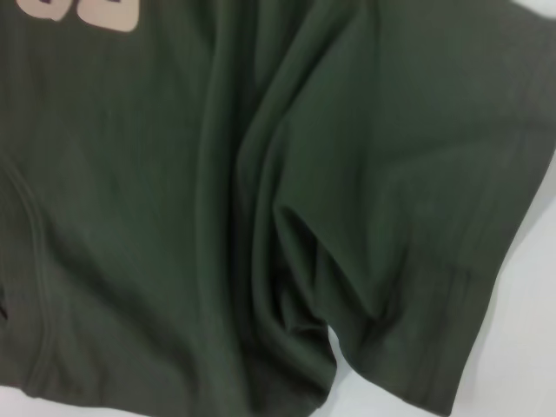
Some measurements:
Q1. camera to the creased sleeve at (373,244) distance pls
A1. Approximately 238 mm

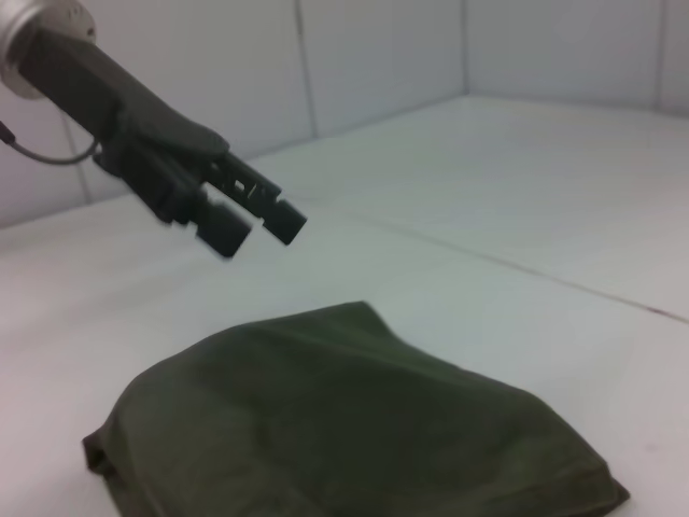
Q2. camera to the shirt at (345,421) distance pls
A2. Approximately 401 mm

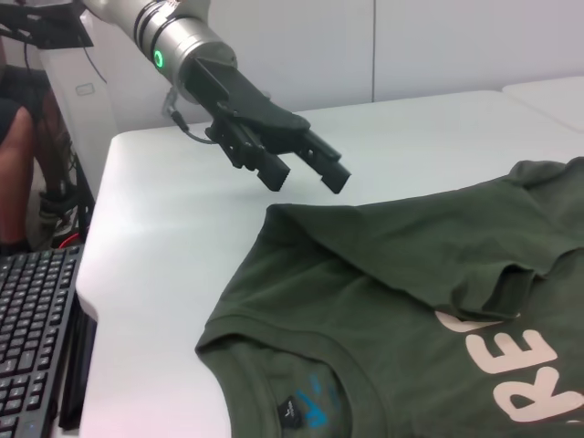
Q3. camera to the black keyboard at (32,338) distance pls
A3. Approximately 702 mm

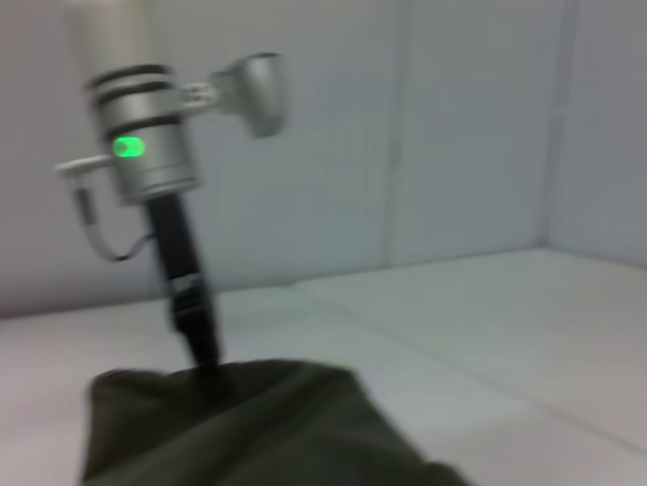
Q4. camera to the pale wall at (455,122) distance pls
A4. Approximately 1038 mm

